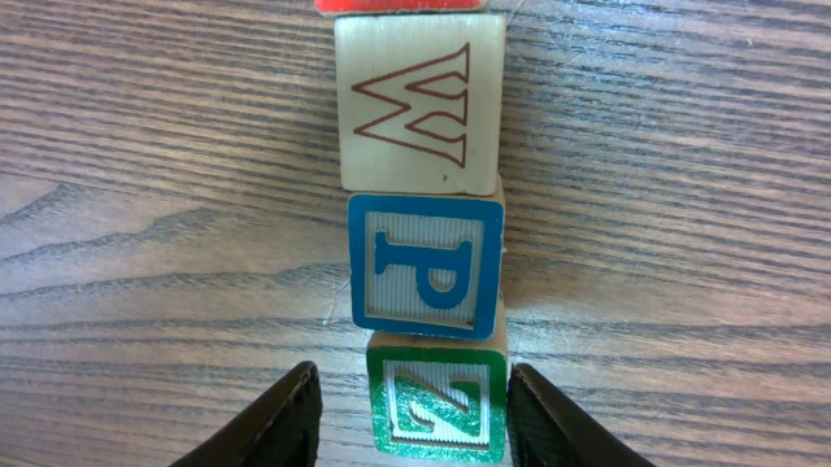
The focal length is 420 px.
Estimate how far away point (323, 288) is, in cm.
12.3
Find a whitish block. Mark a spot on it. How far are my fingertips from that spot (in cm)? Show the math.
Where the fingertips would meet: at (410, 386), depth ≈ 9.5 cm
Whitish block: at (420, 62), depth ≈ 7.2 cm
Forward = object depth - fingertip depth = 7.2 - 9.5 = -2.3 cm
Right of the fingertips ≈ 0.2 cm
Down from the fingertips ≈ -6.4 cm
Total distance = √(forward² + right² + down²) = √((-2.3)² + 0.2² + (-6.4)²) = 6.8 cm
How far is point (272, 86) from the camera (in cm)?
10.7
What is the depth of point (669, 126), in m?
0.095
